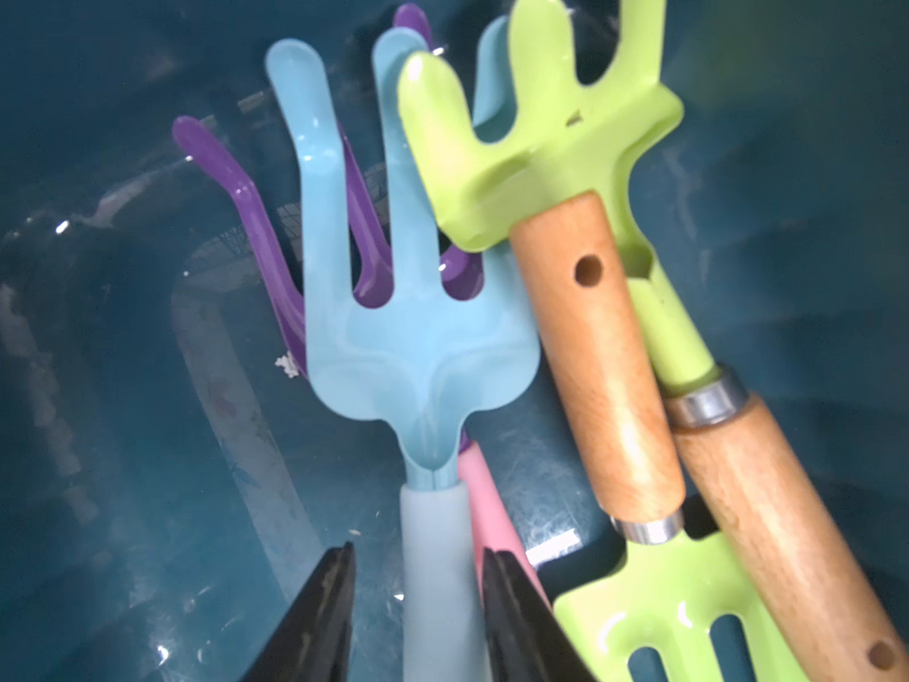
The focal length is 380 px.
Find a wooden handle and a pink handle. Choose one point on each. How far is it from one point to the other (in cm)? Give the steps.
Wooden handle: at (563, 242), depth ≈ 8.6 cm
Pink handle: at (491, 524), depth ≈ 11.1 cm
Gap in the image plane ≈ 7.1 cm
Depth gap = 11.1 - 8.6 = 2.5 cm
Total distance = √(gap in the image plane² + depth gap²) = √(7.1² + 2.5²) = 7.5 cm
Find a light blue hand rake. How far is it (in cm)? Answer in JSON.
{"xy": [430, 358], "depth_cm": 10.0}
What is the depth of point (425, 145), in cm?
9.5
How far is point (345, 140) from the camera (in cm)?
10.3
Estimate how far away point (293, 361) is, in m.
0.124
